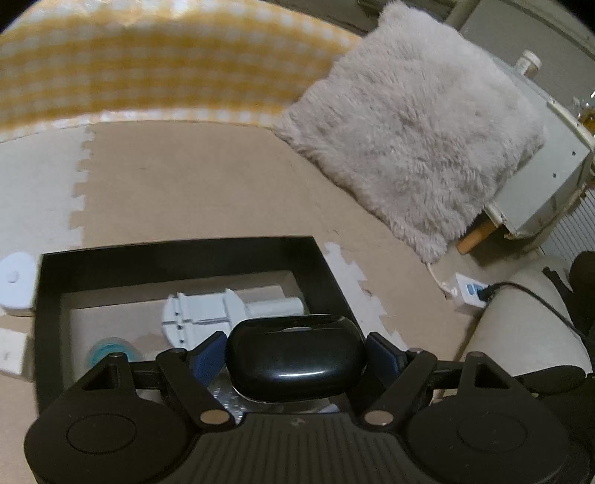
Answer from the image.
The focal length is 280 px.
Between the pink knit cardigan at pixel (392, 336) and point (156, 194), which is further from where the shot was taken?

no pink knit cardigan in this image

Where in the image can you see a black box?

(178, 254)

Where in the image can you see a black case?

(295, 359)

